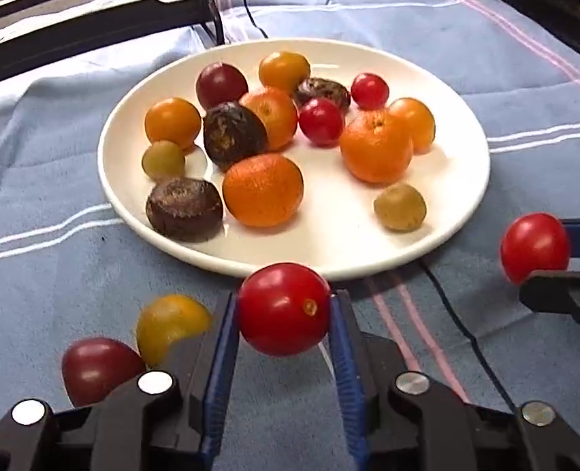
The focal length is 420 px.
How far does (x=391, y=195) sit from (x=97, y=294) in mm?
171

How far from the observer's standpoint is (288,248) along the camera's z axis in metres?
0.228

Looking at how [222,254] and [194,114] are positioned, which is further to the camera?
[194,114]

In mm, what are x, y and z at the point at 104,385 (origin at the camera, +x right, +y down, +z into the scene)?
(-76, 64, 154)

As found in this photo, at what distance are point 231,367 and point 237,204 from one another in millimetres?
127

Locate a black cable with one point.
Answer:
(457, 320)

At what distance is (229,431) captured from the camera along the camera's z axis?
0.560 ft

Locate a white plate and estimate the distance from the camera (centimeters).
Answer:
(452, 190), 24.5 centimeters

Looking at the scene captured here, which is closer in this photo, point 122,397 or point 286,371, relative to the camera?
point 122,397

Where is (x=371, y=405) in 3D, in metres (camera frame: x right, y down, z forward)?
(0.016, 0.034, 0.078)

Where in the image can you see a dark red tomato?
(98, 367)

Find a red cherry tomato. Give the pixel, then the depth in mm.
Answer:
(283, 309), 116 mm

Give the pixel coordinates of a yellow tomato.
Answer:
(169, 326)

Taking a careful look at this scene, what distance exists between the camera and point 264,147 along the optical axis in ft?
0.826

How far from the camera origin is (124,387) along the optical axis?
0.078 metres

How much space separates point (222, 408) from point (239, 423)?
9.7 centimetres

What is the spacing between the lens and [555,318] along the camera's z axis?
200mm

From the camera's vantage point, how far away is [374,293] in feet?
0.710

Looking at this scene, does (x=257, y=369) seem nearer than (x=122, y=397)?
No

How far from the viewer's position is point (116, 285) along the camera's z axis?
0.219 m

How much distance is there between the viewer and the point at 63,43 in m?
0.352

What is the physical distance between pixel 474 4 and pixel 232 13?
1.135ft
